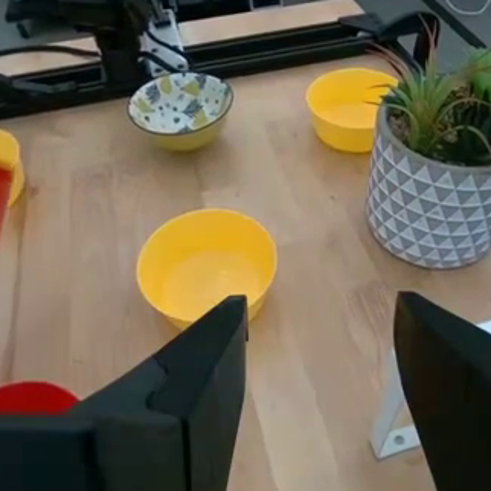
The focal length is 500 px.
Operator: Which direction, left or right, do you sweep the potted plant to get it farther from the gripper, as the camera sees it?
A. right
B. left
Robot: A
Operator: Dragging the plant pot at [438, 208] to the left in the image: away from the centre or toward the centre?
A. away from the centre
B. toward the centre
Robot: B
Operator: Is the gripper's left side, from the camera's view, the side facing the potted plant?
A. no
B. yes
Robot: A
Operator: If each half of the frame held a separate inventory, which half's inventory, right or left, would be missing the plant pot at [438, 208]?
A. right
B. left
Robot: B
